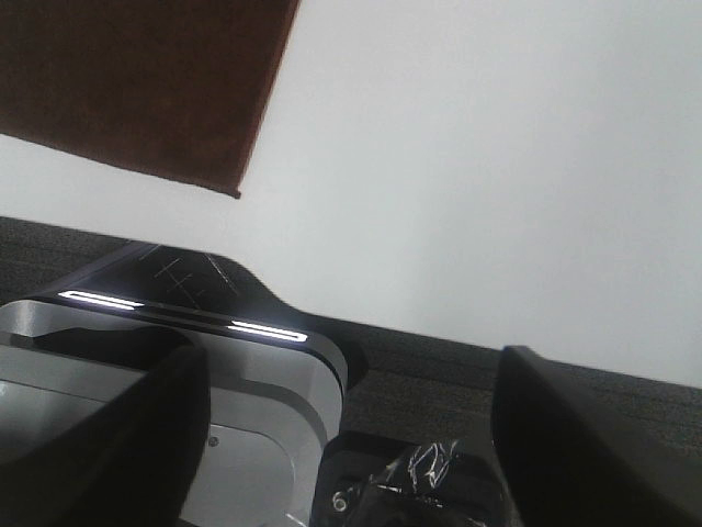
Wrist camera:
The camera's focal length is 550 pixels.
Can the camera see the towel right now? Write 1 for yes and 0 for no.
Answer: 1
